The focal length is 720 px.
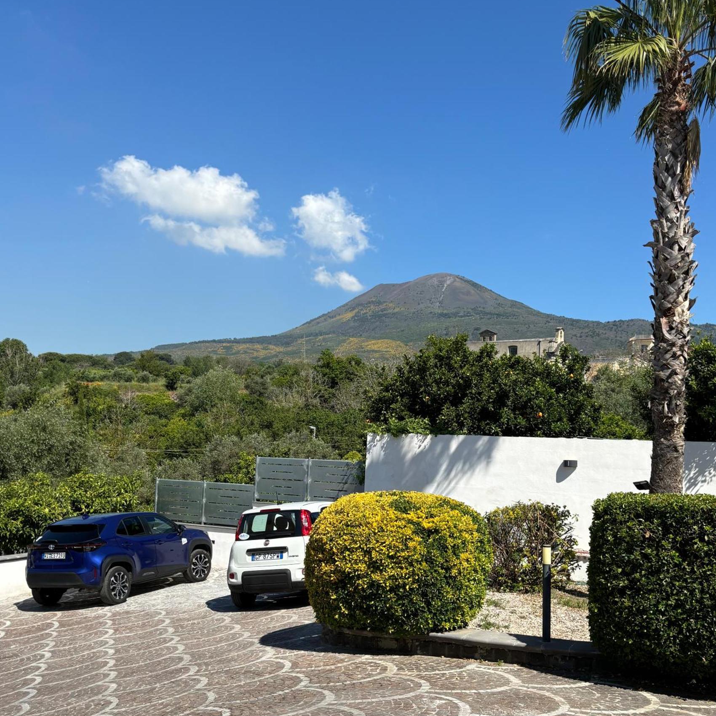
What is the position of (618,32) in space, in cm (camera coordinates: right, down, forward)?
(381, -475, 1048)

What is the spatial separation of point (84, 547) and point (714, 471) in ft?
35.6

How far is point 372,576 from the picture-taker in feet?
24.3

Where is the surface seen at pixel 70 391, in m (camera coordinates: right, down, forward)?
(-26.91, 3.19, 67.11)

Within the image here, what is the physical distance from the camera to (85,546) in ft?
40.8

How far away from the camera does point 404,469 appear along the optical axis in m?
15.5

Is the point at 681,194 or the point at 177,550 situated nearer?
the point at 681,194

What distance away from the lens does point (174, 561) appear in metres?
14.1

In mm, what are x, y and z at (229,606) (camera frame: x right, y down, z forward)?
(-2131, 4124, 11921)

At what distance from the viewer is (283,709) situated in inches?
230

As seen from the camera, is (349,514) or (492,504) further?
(492,504)

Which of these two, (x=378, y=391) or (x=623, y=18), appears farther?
(x=378, y=391)

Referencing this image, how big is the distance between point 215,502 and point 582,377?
32.5 ft

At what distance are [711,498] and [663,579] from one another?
0.82 meters

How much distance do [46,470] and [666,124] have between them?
25.1m

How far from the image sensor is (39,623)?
12.0 m

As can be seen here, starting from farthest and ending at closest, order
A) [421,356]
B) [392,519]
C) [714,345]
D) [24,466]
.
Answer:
[24,466], [421,356], [714,345], [392,519]

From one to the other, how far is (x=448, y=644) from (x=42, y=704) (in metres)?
4.09

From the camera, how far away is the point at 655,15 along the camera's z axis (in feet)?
33.3

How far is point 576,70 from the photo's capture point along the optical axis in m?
10.9

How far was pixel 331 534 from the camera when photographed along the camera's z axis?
7808 mm

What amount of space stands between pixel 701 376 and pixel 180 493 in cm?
1324

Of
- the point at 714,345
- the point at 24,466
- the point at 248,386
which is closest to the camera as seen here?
the point at 714,345
